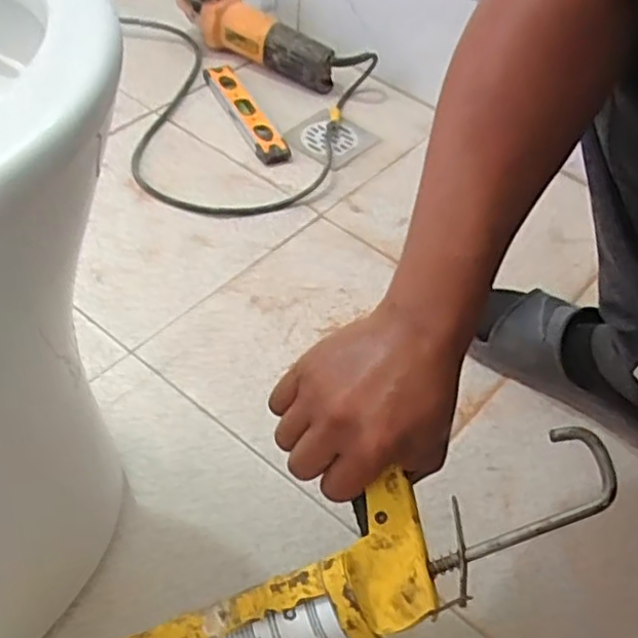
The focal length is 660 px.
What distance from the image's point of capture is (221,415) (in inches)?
24.81

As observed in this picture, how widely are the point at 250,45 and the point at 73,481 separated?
753mm

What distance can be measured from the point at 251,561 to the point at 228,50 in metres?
0.829

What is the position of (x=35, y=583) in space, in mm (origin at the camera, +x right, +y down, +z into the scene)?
(-218, 204, 482)

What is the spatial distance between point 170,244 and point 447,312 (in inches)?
19.12

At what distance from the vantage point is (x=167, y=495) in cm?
56.7

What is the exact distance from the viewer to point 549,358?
651mm

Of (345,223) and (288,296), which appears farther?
(345,223)

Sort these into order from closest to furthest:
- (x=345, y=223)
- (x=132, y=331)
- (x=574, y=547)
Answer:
1. (x=574, y=547)
2. (x=132, y=331)
3. (x=345, y=223)

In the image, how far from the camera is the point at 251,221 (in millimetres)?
823

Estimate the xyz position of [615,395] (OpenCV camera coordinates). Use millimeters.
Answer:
(279, 75, 628)

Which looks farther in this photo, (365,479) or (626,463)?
(626,463)

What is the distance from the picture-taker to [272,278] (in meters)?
0.766

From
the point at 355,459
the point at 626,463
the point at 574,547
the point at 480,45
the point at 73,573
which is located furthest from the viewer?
the point at 626,463

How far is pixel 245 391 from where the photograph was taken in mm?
649

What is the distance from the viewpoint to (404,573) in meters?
0.358

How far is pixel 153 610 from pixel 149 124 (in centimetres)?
69.1

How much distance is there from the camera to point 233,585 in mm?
518

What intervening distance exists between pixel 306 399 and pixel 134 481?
0.887 feet

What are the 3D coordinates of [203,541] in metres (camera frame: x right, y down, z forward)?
(-0.098, 0.191, 0.541)

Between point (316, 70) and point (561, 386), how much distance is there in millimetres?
613

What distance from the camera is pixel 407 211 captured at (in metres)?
0.854

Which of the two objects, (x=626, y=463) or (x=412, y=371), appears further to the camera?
(x=626, y=463)
